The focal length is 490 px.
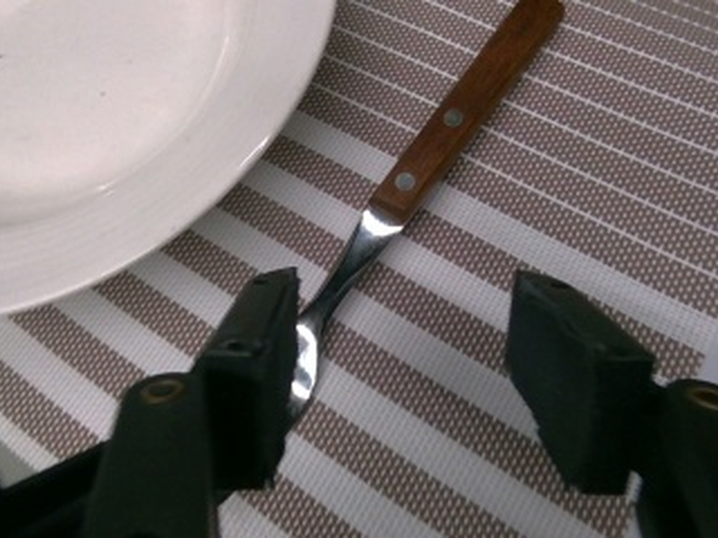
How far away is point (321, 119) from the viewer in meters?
0.17

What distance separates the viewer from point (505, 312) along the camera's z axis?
5.80 inches

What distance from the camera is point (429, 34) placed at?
18.3 centimetres

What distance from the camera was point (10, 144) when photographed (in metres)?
0.17

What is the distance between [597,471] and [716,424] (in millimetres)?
20

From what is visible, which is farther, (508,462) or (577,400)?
(508,462)

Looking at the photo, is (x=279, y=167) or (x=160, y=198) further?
(x=279, y=167)

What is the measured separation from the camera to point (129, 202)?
5.43 inches

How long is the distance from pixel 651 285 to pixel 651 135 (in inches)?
2.06

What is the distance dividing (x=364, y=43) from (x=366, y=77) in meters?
0.02

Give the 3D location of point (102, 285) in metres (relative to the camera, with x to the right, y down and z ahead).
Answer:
(-0.086, 0.006, 0.162)

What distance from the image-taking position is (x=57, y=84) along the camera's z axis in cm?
18.1

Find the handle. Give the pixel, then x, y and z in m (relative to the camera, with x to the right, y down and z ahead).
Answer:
[465,101], at (0.035, -0.055, 0.161)

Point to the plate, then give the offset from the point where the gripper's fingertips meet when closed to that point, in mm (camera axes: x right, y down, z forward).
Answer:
(50, 124), offset (-121, -61, 63)

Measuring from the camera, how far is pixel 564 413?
0.08 meters

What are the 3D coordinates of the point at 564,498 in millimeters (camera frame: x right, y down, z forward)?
(55, 62, 130)

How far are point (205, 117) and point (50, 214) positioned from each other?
59 millimetres

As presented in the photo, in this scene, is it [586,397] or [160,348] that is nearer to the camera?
[586,397]

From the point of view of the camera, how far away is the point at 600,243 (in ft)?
0.50
